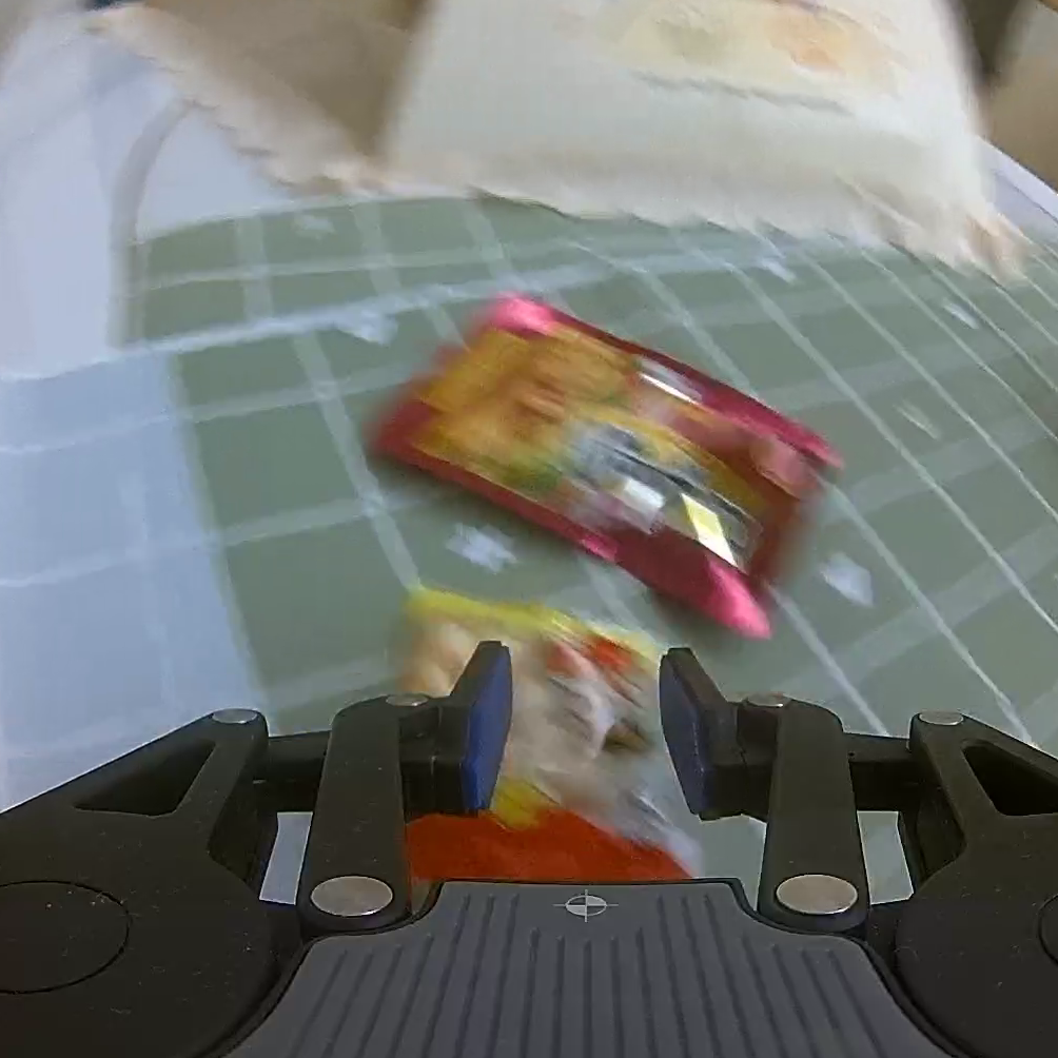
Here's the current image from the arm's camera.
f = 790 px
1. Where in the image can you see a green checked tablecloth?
(x=287, y=456)
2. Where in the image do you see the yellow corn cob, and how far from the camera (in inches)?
not in view
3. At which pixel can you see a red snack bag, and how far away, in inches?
(x=603, y=456), 9.0 inches
